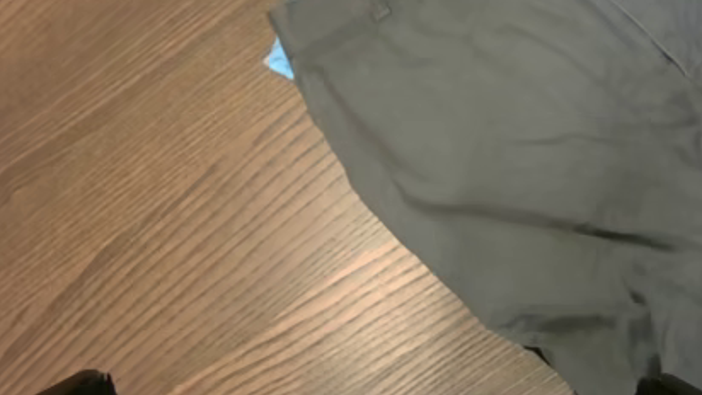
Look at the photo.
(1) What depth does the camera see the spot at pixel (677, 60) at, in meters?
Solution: 0.326 m
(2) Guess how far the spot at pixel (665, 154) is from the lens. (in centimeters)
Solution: 32.1 cm
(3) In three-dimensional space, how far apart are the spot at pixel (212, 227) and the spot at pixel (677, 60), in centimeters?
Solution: 32.9 cm
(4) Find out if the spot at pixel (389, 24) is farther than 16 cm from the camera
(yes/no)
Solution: yes
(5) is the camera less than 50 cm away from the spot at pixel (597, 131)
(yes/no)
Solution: yes
